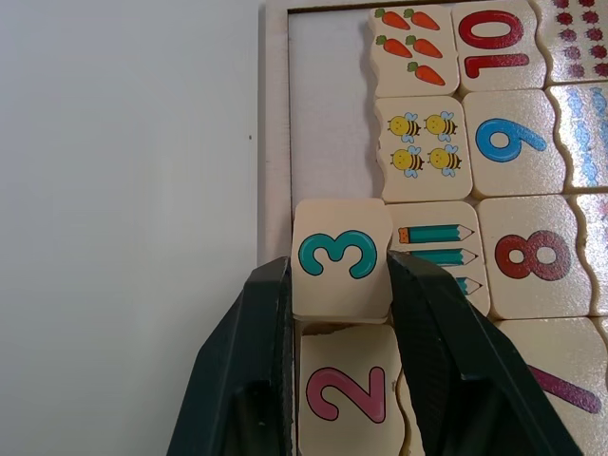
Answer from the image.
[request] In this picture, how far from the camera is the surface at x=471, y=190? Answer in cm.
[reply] 11.3
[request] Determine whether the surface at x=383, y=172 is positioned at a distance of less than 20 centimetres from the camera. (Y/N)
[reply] Y
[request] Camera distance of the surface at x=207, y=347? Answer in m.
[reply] 0.067
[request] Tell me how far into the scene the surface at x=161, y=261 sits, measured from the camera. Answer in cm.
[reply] 12.1
